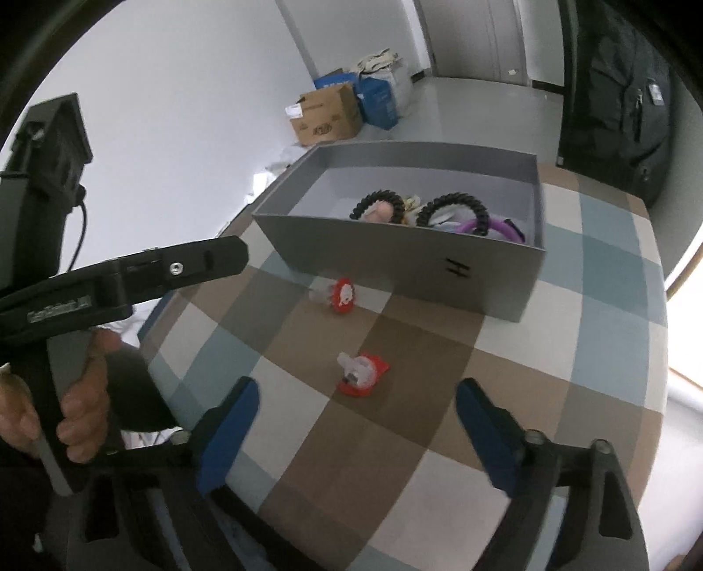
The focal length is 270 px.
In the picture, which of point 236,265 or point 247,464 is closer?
point 236,265

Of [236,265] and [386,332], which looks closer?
[236,265]

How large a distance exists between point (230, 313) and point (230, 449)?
0.161 meters

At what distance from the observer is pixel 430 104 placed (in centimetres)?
131.4

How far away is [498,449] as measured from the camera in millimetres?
63

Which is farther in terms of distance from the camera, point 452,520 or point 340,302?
point 340,302

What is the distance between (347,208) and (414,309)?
0.125 metres

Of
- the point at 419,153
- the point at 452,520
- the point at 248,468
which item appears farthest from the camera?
the point at 419,153

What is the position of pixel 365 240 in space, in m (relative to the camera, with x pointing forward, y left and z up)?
(0.144, -0.004, 0.035)

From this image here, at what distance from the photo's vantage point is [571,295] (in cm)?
13.8

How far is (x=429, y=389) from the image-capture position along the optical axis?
14.0 cm

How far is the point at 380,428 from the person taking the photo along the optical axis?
0.136m

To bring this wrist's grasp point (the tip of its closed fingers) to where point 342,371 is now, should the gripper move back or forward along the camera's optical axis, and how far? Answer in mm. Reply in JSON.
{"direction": "forward", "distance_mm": 32}

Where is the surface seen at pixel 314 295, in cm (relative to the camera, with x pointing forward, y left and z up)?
(19.3, 3.2, 0.7)

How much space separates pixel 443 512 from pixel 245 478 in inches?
4.68

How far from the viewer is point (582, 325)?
12.6 centimetres

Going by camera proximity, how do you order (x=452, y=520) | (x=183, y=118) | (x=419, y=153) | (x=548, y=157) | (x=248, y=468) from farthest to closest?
(x=548, y=157) → (x=183, y=118) → (x=419, y=153) → (x=248, y=468) → (x=452, y=520)

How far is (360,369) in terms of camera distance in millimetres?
142

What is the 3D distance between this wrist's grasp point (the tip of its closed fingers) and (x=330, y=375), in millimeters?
38

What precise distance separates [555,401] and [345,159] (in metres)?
0.236

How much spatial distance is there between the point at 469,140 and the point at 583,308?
1192 mm

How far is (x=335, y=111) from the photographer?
34.54 inches

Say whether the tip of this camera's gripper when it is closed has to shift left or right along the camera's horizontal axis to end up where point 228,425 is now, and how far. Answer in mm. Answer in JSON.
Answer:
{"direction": "left", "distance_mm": 44}

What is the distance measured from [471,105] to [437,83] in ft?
2.208

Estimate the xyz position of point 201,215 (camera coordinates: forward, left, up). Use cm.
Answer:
(88.9, 61.7, 35.0)

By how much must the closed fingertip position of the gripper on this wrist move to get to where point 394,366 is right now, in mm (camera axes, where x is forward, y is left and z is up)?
(24, -20, 1)

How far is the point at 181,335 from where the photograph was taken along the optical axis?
21.9 centimetres
